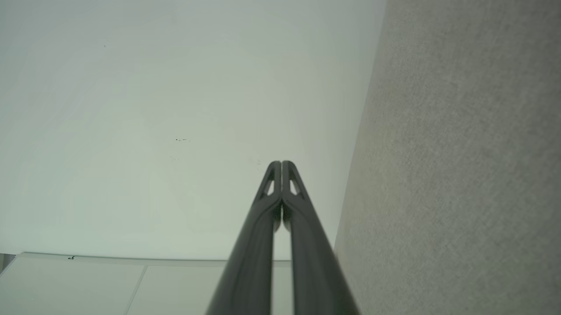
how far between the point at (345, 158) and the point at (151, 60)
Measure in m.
0.631
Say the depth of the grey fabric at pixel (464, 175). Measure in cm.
15.7
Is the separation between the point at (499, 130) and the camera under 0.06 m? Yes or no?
No
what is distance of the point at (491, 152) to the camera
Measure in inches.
5.4
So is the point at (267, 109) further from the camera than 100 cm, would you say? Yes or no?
No
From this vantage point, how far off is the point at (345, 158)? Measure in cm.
70.8
